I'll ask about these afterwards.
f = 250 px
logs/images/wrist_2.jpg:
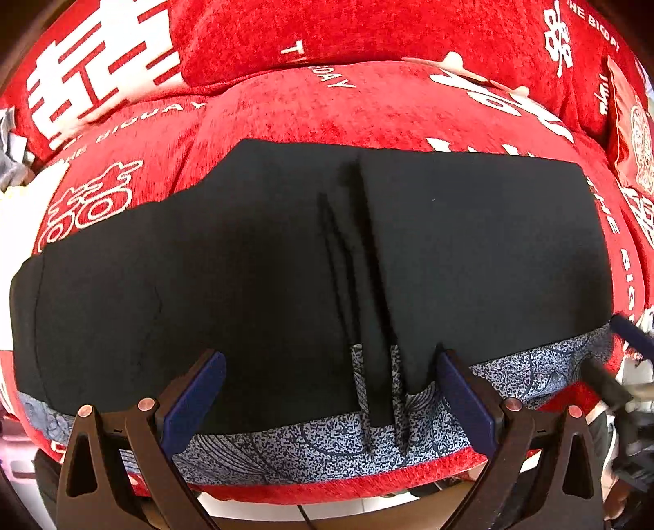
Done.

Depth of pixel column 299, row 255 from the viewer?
125 mm

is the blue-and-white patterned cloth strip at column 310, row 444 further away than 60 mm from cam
yes

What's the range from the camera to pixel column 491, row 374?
102 mm

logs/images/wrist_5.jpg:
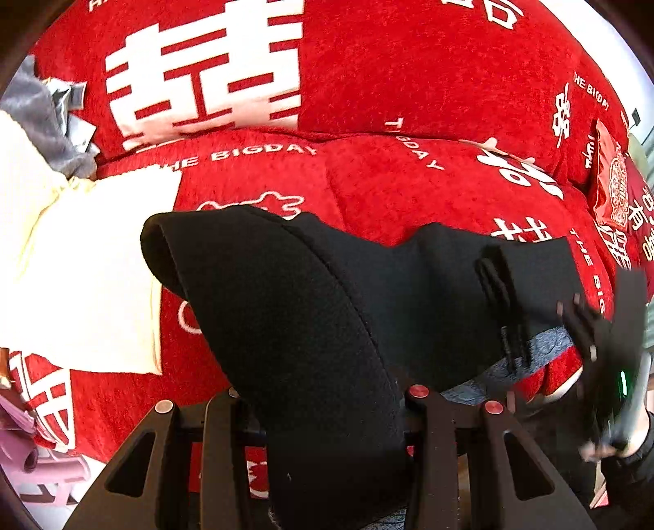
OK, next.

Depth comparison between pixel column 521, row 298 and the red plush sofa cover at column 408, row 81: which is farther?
the red plush sofa cover at column 408, row 81

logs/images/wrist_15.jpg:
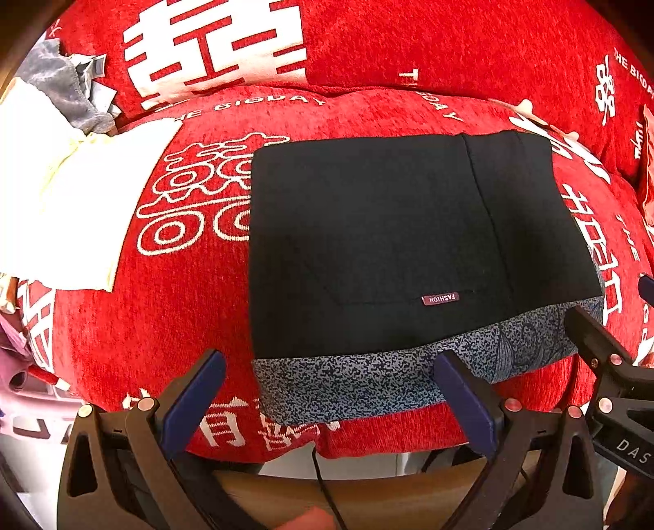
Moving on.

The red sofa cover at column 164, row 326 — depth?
180 mm

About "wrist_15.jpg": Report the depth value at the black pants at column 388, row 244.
144 mm

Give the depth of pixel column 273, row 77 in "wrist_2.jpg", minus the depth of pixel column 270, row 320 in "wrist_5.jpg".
190 mm

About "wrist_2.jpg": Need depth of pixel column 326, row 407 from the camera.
106 mm

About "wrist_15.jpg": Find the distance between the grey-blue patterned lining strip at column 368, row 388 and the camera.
113 mm

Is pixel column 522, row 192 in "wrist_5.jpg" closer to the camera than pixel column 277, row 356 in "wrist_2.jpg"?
no

